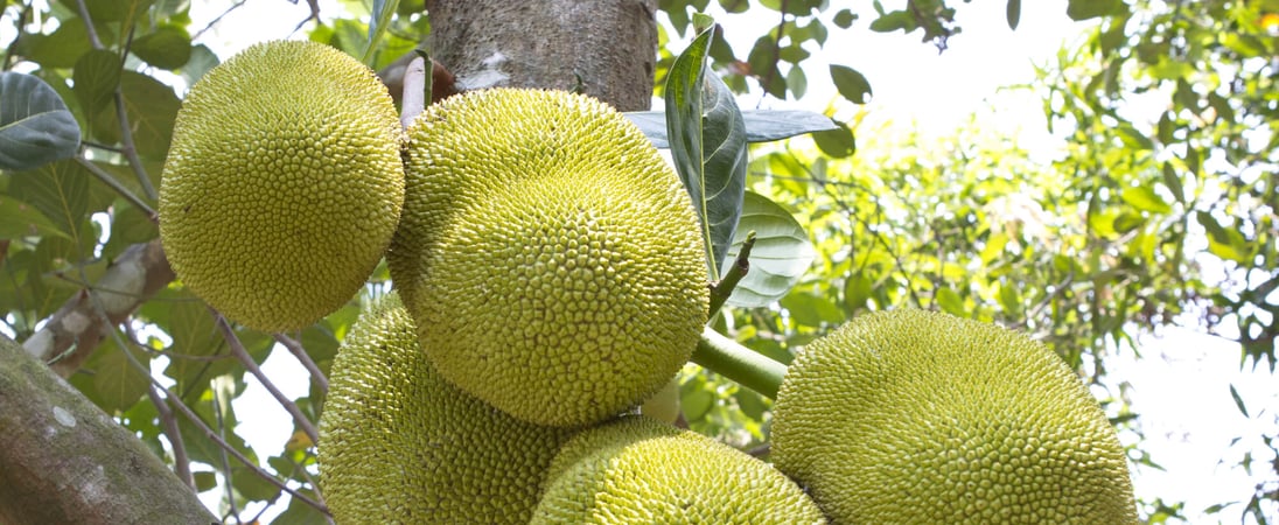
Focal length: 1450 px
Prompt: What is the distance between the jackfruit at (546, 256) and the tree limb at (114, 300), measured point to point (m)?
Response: approximately 1.044 metres

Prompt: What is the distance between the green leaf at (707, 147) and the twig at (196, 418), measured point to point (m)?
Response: approximately 0.720 metres

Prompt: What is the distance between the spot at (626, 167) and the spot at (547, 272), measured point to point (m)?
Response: approximately 0.128 metres

